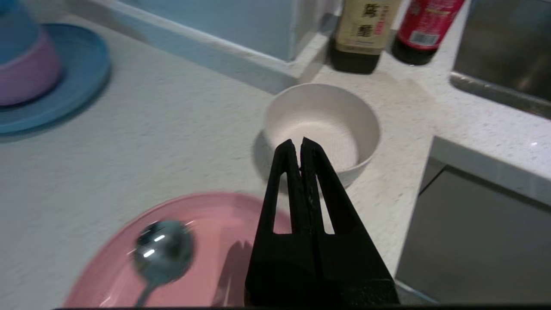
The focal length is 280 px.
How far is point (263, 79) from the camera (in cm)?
35.9
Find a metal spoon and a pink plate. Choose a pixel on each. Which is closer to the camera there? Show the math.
Metal spoon: pixel (162, 249), depth ≈ 22.4 cm
Pink plate: pixel (206, 240), depth ≈ 25.2 cm
Comparison: 22.4 < 25.2
Answer: metal spoon
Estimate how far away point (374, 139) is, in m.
0.279
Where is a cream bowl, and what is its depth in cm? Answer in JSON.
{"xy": [323, 116], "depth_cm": 33.1}
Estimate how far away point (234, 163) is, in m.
0.307
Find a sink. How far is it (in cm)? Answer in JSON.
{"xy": [503, 56], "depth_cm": 42.0}
